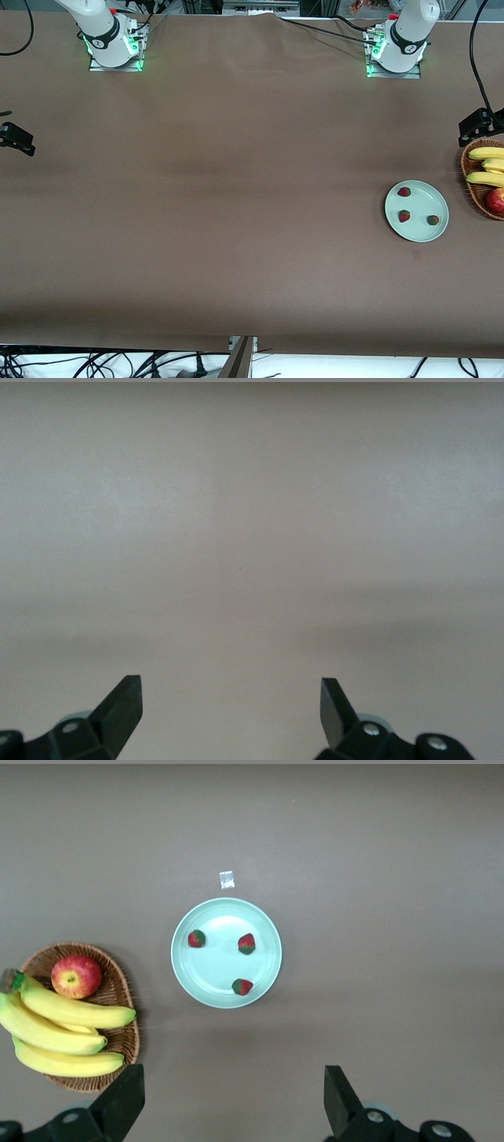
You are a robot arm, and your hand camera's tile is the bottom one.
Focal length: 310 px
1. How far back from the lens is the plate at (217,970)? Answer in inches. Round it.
The depth is 22in.
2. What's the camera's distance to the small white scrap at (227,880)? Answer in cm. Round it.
The depth is 56cm.
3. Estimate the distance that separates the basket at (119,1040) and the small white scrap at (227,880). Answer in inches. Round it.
Just about 14in.
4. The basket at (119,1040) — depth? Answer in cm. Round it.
It's about 57cm away.
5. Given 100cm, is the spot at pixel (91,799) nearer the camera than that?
yes
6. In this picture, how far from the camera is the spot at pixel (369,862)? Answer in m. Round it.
It's about 0.55m away.
